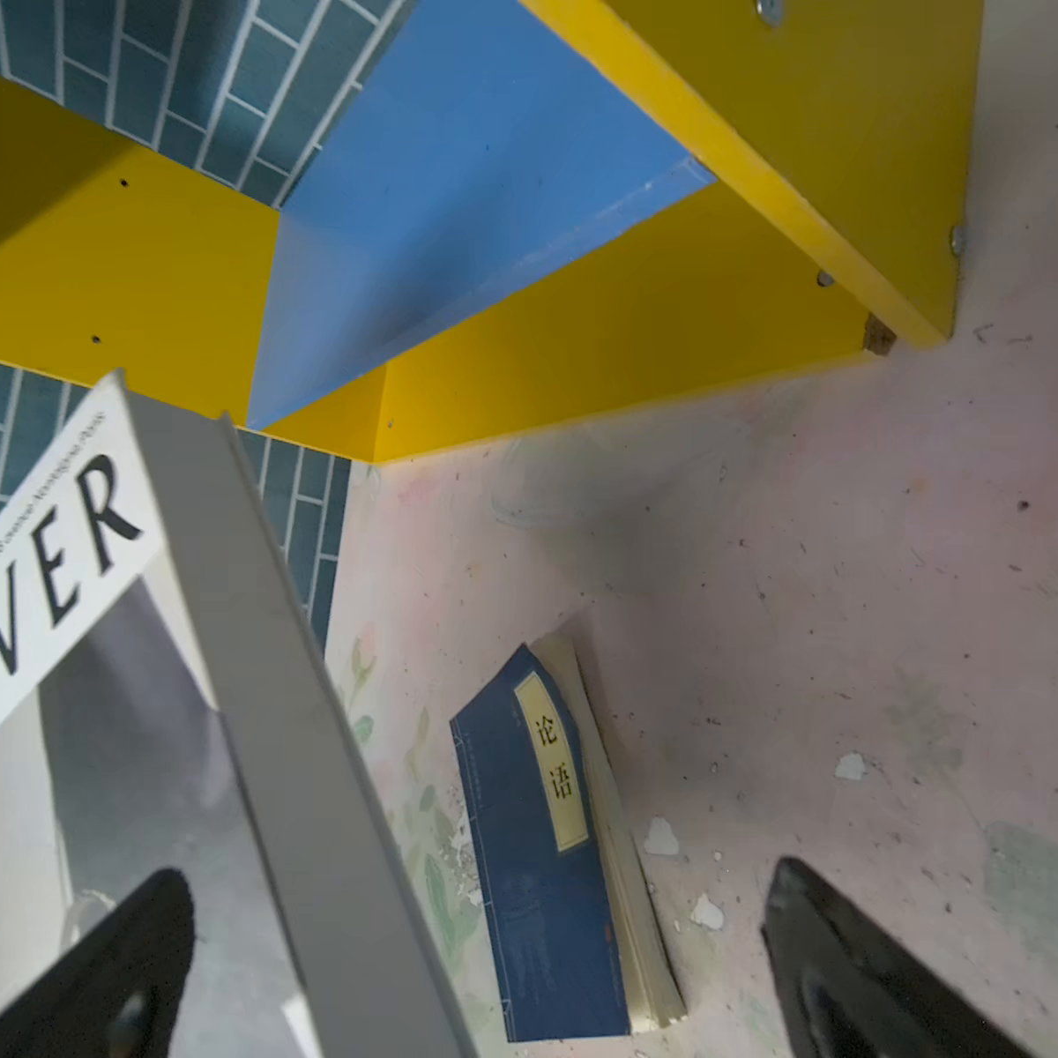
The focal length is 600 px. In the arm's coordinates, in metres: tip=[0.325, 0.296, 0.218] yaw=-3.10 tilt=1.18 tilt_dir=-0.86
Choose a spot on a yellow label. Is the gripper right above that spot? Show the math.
Yellow label: at (551, 743)
Spot straight below the gripper: (966, 832)
Error right in the image ≈ -0.186 m
Error up in the image ≈ 0.036 m
Image right, in the arm's axes = (cos(yaw), sin(yaw)) = (cos(-3.10), sin(-3.10)) = (-0.999, -0.042)
Image up, in the arm's axes = (-sin(yaw), cos(yaw)) = (0.042, -0.999)
Move = error right * image right + error up * image up = -0.186 * (-0.999, -0.042) + 0.036 * (0.042, -0.999) = (0.187, -0.028) m
Goal = tip + move = (0.325, 0.296) + (0.187, -0.028) = (0.512, 0.268) m
Distance to move = sqrt(0.187^2 + (-0.028)^2) = 0.189 m
Lined up (within 0.02 m)? 0.189 >= 0.02, so no
